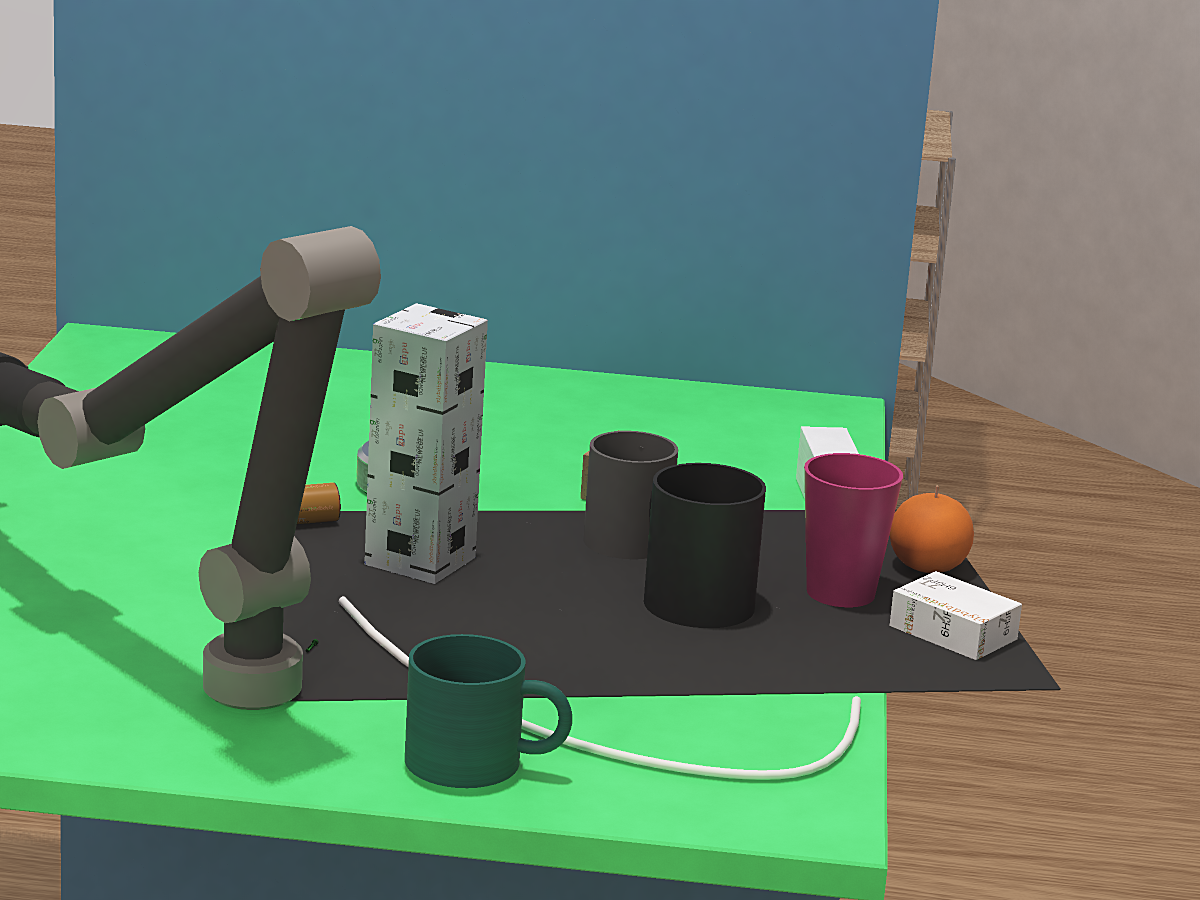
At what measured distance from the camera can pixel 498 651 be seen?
1900 mm

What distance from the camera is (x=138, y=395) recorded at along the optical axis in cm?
195.0

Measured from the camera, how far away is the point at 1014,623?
213.5 cm

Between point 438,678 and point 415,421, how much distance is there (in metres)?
0.35

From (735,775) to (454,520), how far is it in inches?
15.72

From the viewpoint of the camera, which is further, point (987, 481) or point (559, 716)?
point (987, 481)

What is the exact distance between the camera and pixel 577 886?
290.1 centimetres

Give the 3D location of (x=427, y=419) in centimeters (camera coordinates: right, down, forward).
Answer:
(-13.7, -2.4, 213.0)

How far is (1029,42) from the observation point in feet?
16.63

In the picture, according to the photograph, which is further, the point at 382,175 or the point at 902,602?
the point at 382,175

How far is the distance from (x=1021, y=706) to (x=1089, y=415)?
3.995ft

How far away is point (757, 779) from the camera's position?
6.212 feet

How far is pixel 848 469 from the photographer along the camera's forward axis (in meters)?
2.21

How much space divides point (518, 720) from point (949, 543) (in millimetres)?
512

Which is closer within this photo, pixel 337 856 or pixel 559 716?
pixel 559 716

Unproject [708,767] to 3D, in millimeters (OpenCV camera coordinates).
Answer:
(77, 224, 1894)

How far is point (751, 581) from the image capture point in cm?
213.9
